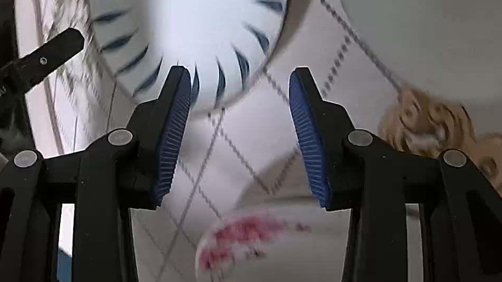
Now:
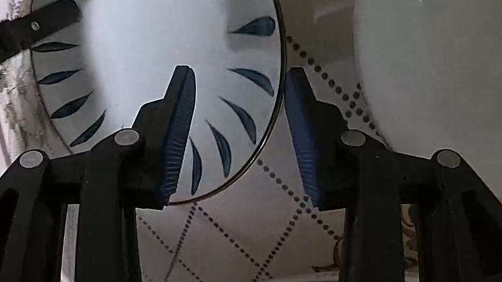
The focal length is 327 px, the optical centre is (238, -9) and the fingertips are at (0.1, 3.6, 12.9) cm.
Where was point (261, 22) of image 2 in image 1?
out of view
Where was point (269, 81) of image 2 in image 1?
[281, 5]
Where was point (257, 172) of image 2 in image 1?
[267, 90]
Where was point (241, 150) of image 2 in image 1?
[257, 64]
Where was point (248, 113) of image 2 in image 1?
[264, 36]
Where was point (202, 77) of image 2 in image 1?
[230, 5]
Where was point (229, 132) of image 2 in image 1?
[249, 53]
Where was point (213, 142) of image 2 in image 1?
[235, 62]
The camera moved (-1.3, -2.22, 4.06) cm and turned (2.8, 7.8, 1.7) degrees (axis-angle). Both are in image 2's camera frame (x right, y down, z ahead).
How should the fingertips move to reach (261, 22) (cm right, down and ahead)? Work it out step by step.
In image 1: out of view, so can't triangulate
Depth by eye ≈ 14.4 cm
Right of the camera = (x − centre x) × depth / focal length = (261 − 238) × 14.4 / 327 = 1.0 cm
Down from the camera = (y − centre y) × depth / focal length = (22 − (-9)) × 14.4 / 327 = 1.4 cm
From the fingertips = (right, down, depth) − fingertips = (1.0, 1.4, 14.4) − (0.1, 3.6, 12.9) = (0.9, -2.2, 1.5) cm
Between the fingers? no
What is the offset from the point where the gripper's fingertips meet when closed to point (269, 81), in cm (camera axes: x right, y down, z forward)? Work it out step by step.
In image 1: (281, 5)
Lens distortion: small
Corrected for the turn = (281, 5) rotated by (-2.8, -7.8, -1.7) degrees = (237, 20)
Disparity in y = 20 − 81 = -61 px
Pixels from centre = 20 − (-9) = 29 px
Depth = (focal length × move down − pixels from centre × move ahead) / disparity = (327 × (-2.22) − 29 × 4.06) / (-61) = (-725.94 − 117.74) / (-61) = -843.68 / (-61) = 13.8 cm
Right of the camera = (x − centre x) × depth / focal length = (269 − 238) × 13.8 / 327 = 1.3 cm
Down from the camera = (y − centre y) × depth / focal length = (81 − (-9)) × 13.8 / 327 = 3.8 cm
From the fingertips = (right, down, depth) − fingertips = (1.3, 3.8, 13.8) − (0.1, 3.6, 12.9) = (1.2, 0.2, 0.9) cm
Between the fingers? maybe
